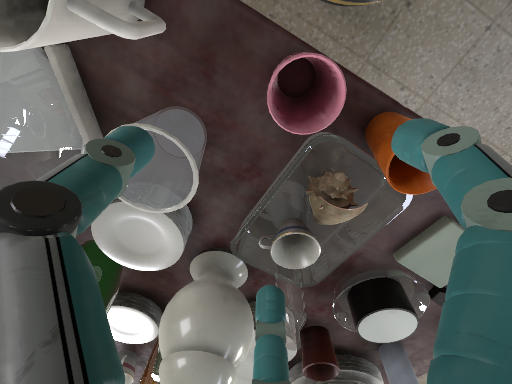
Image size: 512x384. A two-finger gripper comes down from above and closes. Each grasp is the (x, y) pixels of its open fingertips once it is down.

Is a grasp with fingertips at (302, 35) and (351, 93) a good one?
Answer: Yes

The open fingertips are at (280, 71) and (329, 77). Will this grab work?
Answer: No

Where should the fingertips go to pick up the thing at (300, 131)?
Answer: [[269, 123], [348, 96]]

